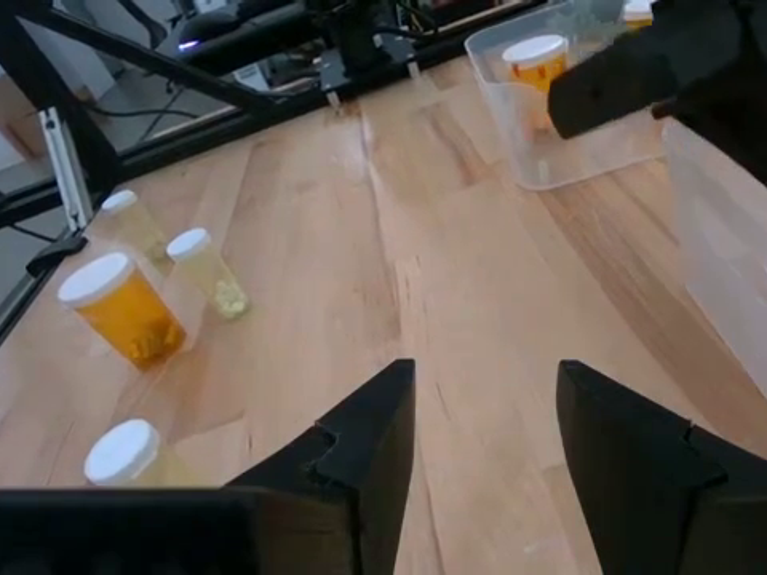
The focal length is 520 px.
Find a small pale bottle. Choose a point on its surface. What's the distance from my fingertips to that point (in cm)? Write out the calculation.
Where the fingertips would meet: pixel (494, 378), depth ≈ 10.9 cm
Small pale bottle: pixel (194, 253), depth ≈ 32.0 cm
Forward = object depth − fingertip depth = 32.0 − 10.9 = 21.1 cm
Right of the fingertips ≈ -16.5 cm
Down from the fingertips ≈ -4.2 cm
Distance = √(forward² + right² + down²) = √(21.1² + (-16.5)² + (-4.2)²) = 27.1 cm
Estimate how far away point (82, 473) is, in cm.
28.5
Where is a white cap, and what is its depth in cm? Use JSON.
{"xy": [98, 278], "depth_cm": 31.1}
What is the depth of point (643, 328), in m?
0.24
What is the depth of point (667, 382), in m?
0.22
